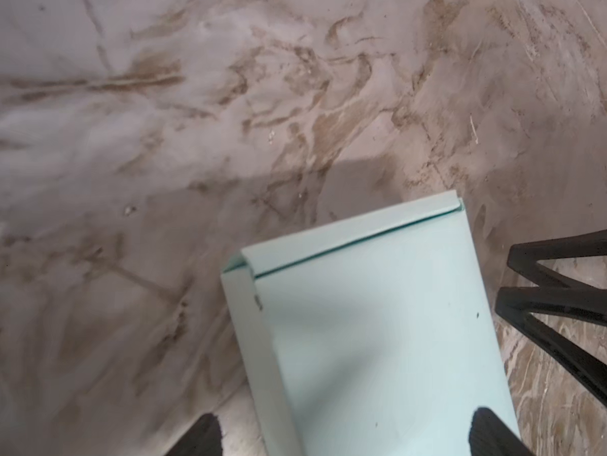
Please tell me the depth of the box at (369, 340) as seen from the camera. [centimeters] 11.8
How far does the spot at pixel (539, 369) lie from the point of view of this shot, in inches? 8.8
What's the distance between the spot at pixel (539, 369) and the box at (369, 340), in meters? 0.189
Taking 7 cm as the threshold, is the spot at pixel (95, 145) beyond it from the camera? yes
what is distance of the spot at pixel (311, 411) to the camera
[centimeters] 10.7
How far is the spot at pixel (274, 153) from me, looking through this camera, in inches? 6.3
